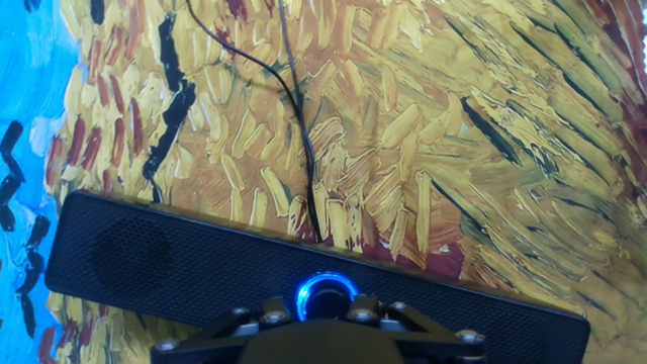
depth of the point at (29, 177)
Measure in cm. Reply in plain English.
It's 30.2 centimeters away.
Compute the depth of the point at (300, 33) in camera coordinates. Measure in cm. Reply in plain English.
32.4 centimeters from the camera.
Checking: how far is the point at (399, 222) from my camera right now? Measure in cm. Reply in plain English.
About 32.0 centimeters from the camera.
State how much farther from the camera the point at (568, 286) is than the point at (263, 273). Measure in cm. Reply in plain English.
8.0 centimeters, approximately.
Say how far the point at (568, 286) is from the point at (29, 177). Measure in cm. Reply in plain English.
Just about 37.7 centimeters.
